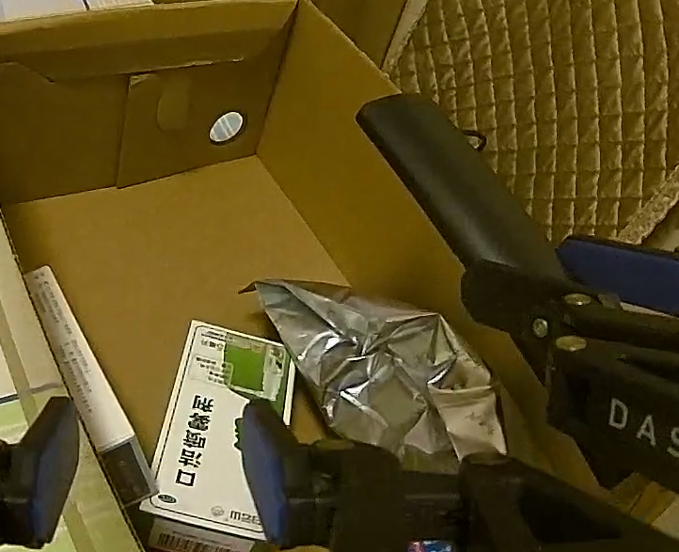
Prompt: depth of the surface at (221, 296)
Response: 0.399 m

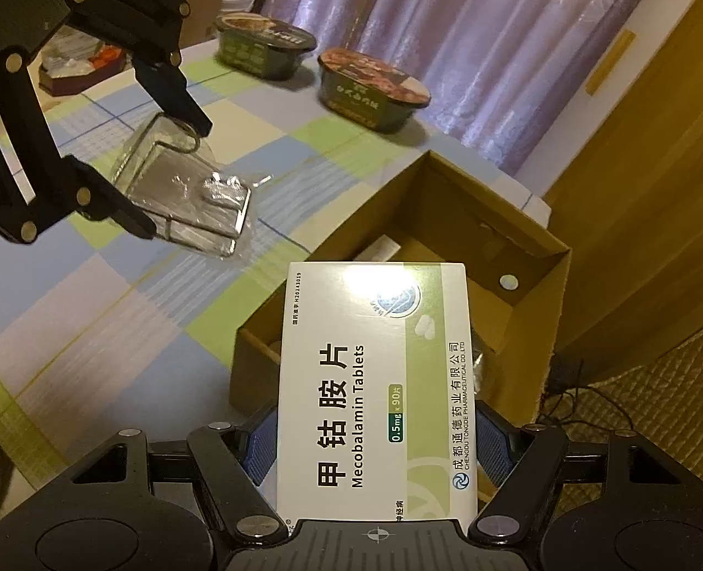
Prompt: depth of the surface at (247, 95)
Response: 0.654 m

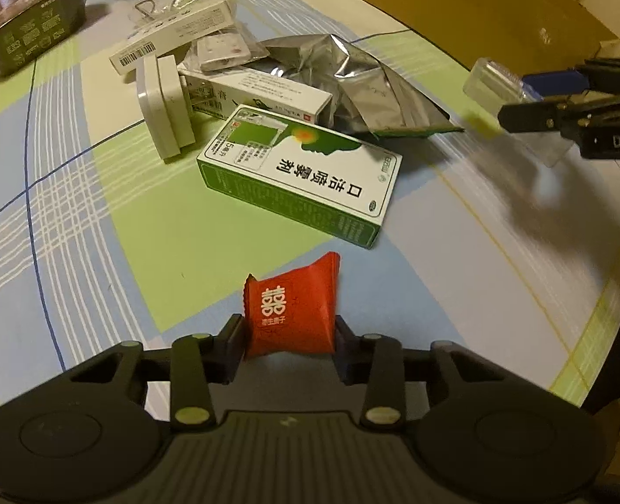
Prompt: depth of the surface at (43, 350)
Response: 0.152 m

